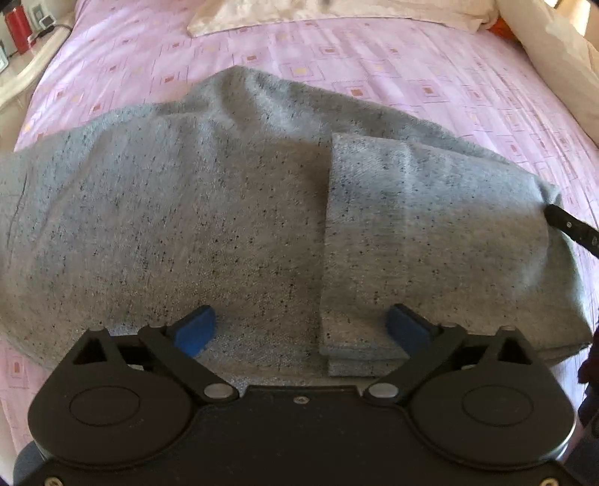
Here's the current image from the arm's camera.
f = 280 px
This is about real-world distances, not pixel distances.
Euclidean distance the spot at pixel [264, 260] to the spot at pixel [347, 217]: 5.0 centimeters.
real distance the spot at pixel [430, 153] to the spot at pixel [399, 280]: 8.8 centimeters.
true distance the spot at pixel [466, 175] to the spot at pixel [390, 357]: 12.7 centimeters.
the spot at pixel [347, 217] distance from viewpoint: 15.0 centimeters.
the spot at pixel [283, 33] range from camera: 25.5 centimeters.
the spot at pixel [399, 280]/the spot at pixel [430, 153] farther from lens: The spot at pixel [430, 153].
